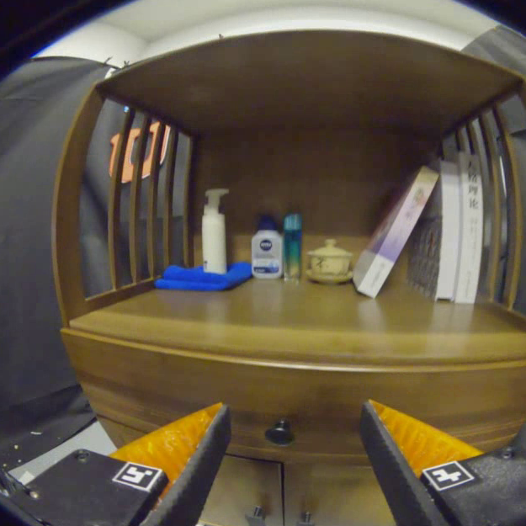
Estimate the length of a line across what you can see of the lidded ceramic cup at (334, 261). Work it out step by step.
Physical span ≈ 7.8 cm
Opposite edges: (309, 261), (353, 261)
Span in pixels = 353 - 309 = 44 px
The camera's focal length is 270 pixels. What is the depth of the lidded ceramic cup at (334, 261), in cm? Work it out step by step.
Distance from the camera = focal length × physical span / span in pixels = 270 × 7.8 / 44 = 47.9 cm
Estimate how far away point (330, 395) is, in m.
0.20
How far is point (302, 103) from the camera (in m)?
0.35
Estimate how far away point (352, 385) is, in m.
0.20
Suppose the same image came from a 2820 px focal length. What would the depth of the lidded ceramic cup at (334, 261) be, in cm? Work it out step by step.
Distance from the camera = focal length × physical span / span in pixels = 2820 × 7.8 / 44 = 499.9 cm
